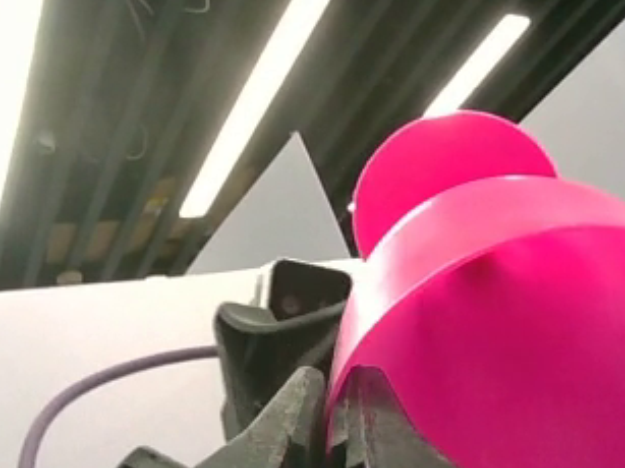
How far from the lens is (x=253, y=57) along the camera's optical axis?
286.2cm

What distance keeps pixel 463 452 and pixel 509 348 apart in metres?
0.03

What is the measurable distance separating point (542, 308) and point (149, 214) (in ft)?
10.78

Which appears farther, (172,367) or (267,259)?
(267,259)

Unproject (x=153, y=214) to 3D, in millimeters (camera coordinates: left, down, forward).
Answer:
(654, -76, 3404)

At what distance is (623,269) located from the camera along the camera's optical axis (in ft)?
0.56

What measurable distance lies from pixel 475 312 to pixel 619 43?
2.294 feet

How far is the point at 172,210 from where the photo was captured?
11.235ft

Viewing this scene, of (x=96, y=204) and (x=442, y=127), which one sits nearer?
(x=442, y=127)

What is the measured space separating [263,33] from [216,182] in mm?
743

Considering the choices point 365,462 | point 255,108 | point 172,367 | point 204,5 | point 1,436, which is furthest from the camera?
point 255,108

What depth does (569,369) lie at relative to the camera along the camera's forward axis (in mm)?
182

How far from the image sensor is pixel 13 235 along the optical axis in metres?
3.20

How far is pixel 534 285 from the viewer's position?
0.626 ft

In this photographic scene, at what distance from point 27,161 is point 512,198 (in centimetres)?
294.2

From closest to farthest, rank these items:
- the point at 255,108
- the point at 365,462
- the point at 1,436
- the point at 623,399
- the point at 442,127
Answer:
the point at 365,462 → the point at 623,399 → the point at 442,127 → the point at 1,436 → the point at 255,108

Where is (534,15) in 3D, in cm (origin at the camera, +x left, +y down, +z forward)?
(-85.0, -83.4, 306.0)

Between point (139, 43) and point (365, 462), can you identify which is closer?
point (365, 462)

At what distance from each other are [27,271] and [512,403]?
346.6 cm

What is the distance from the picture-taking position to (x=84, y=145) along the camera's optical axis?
9.646 ft

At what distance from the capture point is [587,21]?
3.23 metres

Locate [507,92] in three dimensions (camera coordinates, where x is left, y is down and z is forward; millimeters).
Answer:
(-846, -608, 3449)

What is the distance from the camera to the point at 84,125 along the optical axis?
2.78 meters
